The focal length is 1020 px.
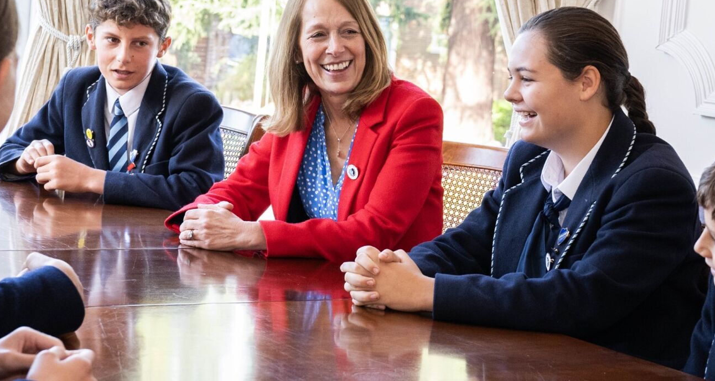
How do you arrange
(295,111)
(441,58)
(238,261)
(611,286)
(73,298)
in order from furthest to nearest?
(441,58) → (295,111) → (238,261) → (611,286) → (73,298)

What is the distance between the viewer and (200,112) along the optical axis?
2790mm

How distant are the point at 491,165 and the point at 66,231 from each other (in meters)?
1.09

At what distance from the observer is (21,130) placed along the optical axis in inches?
117

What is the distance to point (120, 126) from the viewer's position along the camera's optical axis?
2.86m

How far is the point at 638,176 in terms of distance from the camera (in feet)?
5.77

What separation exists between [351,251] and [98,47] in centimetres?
110

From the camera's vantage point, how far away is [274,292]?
1.77m

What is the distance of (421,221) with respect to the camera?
2.40 m

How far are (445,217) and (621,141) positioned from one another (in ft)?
2.84

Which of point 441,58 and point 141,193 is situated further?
point 441,58

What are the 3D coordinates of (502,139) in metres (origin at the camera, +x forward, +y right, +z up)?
(4.49, 0.64, 0.23)

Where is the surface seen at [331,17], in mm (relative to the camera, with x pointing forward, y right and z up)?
(2414, -61, 412)

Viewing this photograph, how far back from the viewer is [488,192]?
2160mm

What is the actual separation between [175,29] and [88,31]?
56.2 inches

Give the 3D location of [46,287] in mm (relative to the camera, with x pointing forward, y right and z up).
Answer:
(1418, -437, -136)

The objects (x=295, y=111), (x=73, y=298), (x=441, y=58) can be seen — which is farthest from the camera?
(x=441, y=58)

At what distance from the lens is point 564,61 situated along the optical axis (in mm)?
1940

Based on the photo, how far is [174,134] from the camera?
2.79 metres

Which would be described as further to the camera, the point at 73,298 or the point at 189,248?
the point at 189,248

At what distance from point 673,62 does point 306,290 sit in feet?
7.53

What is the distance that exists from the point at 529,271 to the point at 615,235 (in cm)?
26
